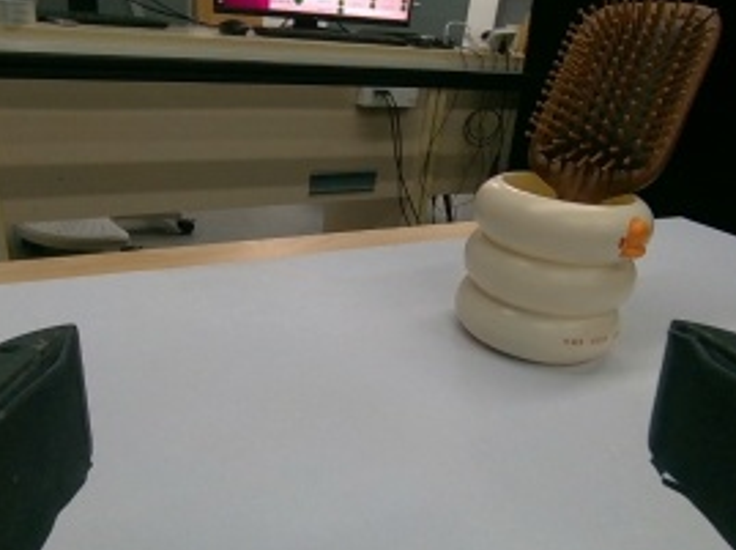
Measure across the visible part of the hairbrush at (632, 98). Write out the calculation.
Real size: about 8.3 cm
Edge pixels: (553, 65), (682, 119)
Apparent size = sqrt((682 - 553)^2 + (119 - 65)^2) = 140 px
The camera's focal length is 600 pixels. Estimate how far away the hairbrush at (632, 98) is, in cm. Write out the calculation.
Distance from the camera = focal length * real size / apparent size = 600 * 8.3 / 140 = 35.6 cm
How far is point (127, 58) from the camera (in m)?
1.034
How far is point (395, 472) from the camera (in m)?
0.266
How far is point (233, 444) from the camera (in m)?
0.275
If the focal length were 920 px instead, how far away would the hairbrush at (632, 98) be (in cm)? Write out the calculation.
Distance from the camera = focal length * real size / apparent size = 920 * 8.3 / 140 = 54.5 cm
